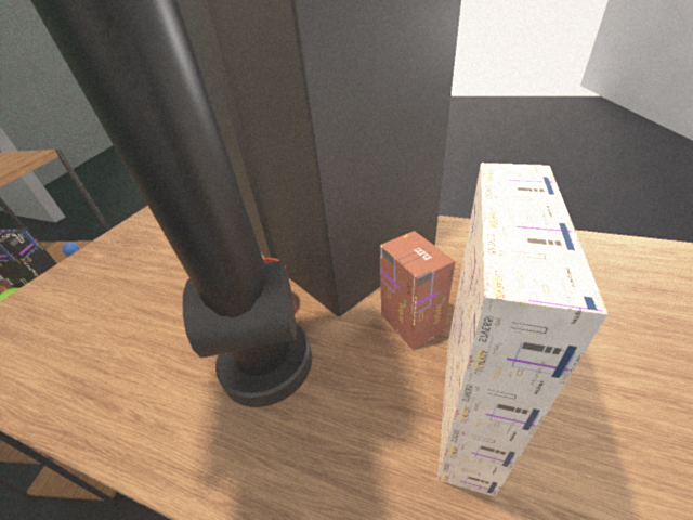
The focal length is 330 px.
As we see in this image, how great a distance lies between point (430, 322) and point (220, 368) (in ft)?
1.03

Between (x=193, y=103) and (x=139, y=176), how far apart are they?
7.3 centimetres

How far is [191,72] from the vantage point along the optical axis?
0.783 feet

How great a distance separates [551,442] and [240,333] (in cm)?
39.5

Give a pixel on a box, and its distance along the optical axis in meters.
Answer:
(513, 324), 0.197 meters

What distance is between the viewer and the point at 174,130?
241 millimetres

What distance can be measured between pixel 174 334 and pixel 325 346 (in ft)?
0.89

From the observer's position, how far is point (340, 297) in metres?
0.56

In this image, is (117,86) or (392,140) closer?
(117,86)

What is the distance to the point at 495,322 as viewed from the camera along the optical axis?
0.657 ft

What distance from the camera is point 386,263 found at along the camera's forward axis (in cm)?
48.5

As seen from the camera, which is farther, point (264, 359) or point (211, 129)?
point (264, 359)

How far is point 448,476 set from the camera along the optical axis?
36.1 centimetres

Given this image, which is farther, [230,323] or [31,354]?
[31,354]

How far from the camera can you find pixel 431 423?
427 mm

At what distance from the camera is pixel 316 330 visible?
56.0 centimetres

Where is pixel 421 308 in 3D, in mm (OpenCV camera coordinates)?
(105, 67, 461)

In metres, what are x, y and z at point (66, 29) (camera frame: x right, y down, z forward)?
(-0.164, -0.135, 0.193)
